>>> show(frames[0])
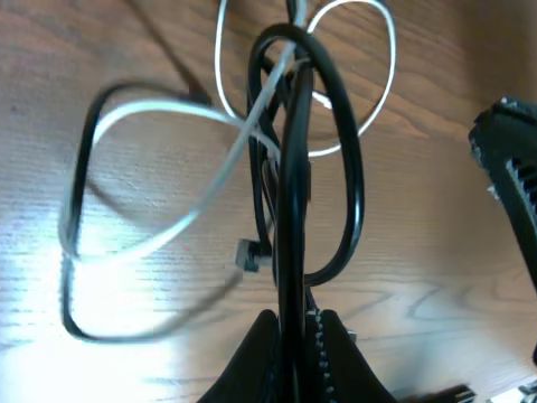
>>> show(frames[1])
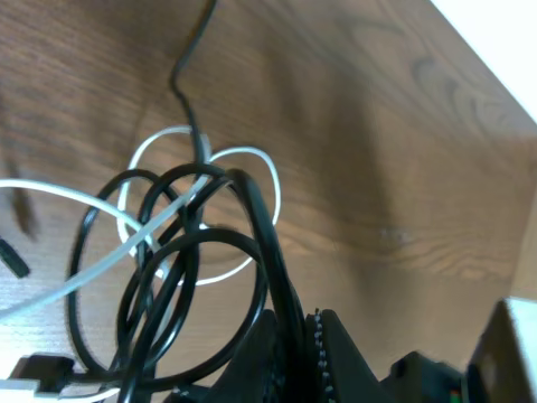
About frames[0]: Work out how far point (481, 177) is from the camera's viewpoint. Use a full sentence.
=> The distance between the lens and point (481, 177) is 40.9 cm.
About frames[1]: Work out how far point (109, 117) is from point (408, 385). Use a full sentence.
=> A straight line from point (109, 117) to point (408, 385) would be 24.6 cm long.
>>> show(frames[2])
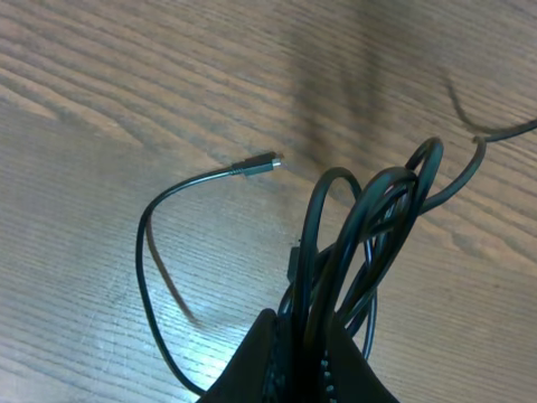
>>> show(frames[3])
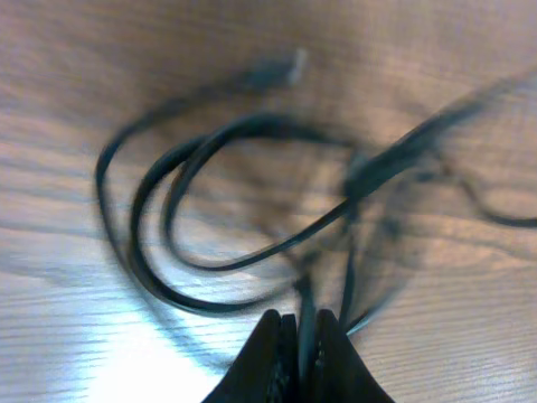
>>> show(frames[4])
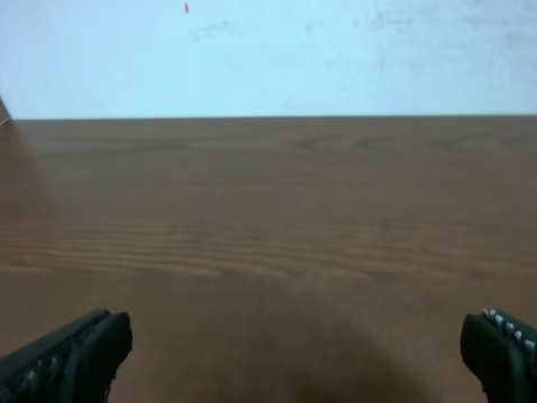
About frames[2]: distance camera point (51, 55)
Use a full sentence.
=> The depth of point (51, 55) is 26.4 cm.
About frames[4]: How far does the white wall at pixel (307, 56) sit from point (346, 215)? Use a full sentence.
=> As the crow flies, point (346, 215) to the white wall at pixel (307, 56) is 29.2 cm.
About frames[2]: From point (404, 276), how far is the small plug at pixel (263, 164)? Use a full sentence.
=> Between point (404, 276) and the small plug at pixel (263, 164), the distance is 13.6 cm.
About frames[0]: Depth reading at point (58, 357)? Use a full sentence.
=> Point (58, 357) is at a depth of 27.2 cm.
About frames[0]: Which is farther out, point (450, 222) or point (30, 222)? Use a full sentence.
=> When point (450, 222) and point (30, 222) are compared by camera distance, the farther is point (450, 222).
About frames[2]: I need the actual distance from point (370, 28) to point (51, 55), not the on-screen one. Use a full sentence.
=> The distance from point (370, 28) to point (51, 55) is 22.8 cm.
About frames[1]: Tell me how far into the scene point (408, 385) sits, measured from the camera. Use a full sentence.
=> The distance from the camera to point (408, 385) is 13.2 cm.
